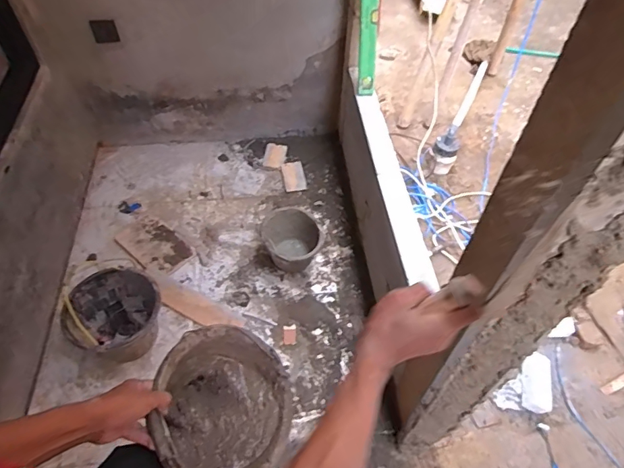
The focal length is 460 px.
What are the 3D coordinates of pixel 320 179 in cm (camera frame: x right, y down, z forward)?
(3.5, -23.2, 195.5)

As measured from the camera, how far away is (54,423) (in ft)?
1.699

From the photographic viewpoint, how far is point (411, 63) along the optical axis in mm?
2710

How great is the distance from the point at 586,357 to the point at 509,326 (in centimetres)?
117.7

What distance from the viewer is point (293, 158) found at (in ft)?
6.658

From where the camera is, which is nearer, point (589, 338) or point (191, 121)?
point (589, 338)

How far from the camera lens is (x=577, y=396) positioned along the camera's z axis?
5.252 feet

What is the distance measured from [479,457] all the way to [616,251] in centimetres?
110.7

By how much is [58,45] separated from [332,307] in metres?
1.322

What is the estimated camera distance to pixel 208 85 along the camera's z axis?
1855 mm

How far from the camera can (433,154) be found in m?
2.133

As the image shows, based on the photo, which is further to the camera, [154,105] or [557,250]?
[154,105]

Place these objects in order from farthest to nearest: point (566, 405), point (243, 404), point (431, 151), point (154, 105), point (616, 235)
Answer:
point (431, 151) → point (154, 105) → point (566, 405) → point (243, 404) → point (616, 235)

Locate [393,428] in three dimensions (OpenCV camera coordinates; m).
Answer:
(0.246, 0.586, 1.378)

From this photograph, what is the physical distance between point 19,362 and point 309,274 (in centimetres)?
92.9

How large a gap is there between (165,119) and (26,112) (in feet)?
1.894

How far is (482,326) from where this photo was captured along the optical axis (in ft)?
2.447

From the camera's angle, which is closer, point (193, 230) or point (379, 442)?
point (379, 442)

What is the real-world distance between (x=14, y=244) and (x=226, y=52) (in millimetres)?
1013

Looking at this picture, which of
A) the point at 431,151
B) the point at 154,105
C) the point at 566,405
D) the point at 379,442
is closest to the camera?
the point at 379,442

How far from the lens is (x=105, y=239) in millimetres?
1731

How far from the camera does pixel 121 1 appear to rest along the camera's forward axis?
1.578 m

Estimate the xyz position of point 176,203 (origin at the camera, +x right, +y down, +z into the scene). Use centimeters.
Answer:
(-55.0, -12.2, 185.5)
